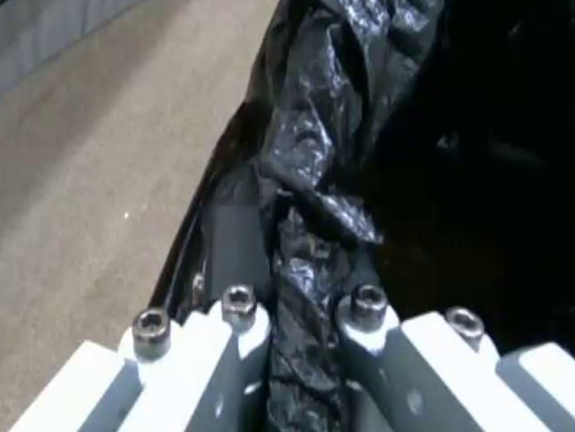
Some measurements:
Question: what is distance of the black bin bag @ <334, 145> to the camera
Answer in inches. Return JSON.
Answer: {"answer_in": 5.3}

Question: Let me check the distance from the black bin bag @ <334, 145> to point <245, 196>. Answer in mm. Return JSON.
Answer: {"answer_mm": 31}

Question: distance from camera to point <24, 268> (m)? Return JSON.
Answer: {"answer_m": 0.509}

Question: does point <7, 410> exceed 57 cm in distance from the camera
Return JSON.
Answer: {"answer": false}

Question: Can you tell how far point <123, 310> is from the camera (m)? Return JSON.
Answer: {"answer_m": 0.527}

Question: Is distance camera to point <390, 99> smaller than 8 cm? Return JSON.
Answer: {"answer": false}

